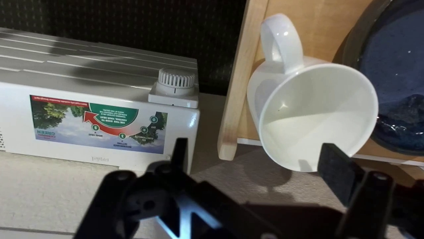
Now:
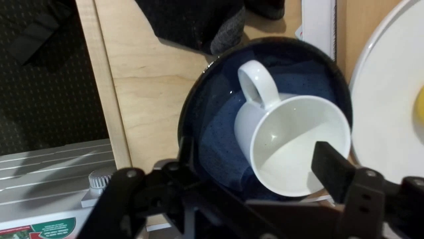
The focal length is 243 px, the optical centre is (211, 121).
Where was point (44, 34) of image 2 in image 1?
out of view
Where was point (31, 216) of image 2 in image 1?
[89, 94]
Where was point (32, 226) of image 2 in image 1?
[90, 105]
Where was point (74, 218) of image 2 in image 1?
[136, 110]
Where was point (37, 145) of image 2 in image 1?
[60, 36]
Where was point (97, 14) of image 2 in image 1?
out of view
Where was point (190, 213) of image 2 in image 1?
on the gripper
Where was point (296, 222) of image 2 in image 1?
on the gripper
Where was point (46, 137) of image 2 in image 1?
[72, 29]
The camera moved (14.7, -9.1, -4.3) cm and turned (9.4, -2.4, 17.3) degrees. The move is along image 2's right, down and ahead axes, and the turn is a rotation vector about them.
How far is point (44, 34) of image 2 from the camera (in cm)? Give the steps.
Match in image 1: out of view, so can't triangulate
Estimated depth ≈ 88.3 cm
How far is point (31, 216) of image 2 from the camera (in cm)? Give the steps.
Match in image 1: (89, 94)
Lens distortion: small
With the camera's turn undone = (89, 94) rotated by (-9.4, 2.4, -17.3) degrees = (104, 169)
Shift in x = 104 - 31 = 73 px
Pixels from centre = 104 - 211 = -107 px
Depth = (focal length * move right - pixels from centre * move ahead) / shift = (243 * 14.7 - (-107) * (-4.3)) / 73 = (3572.1 - 460.1) / 73 = 3112 / 73 = 42.6 cm
